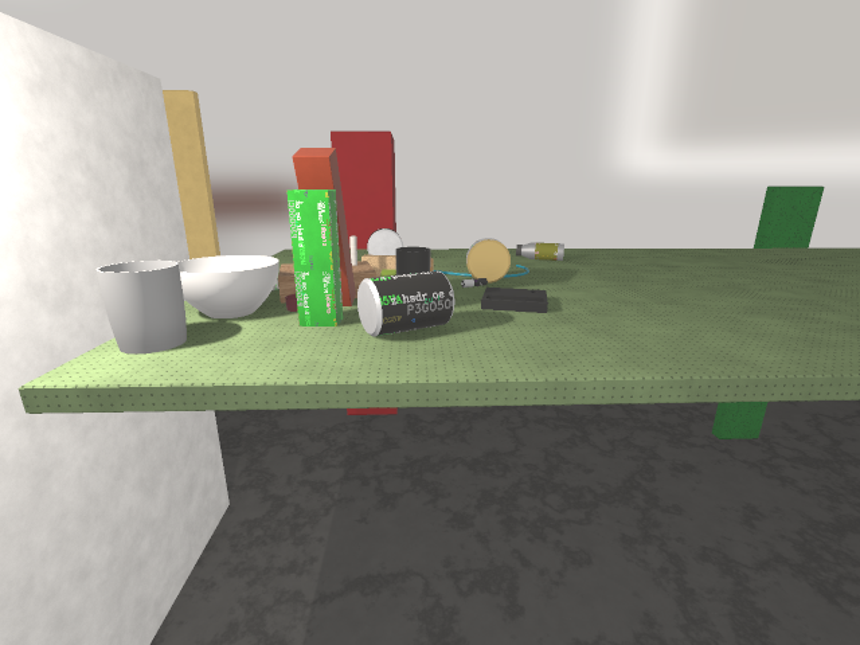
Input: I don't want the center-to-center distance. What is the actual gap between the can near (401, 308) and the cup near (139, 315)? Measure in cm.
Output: ~21 centimetres
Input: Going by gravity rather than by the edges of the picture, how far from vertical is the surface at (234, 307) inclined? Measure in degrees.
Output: ~40 deg
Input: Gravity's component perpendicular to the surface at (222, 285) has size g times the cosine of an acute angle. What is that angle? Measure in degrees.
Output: ~75 deg
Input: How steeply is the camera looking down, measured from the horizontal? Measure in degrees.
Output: ~18 deg
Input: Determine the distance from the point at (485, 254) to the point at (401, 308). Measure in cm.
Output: ~36 centimetres
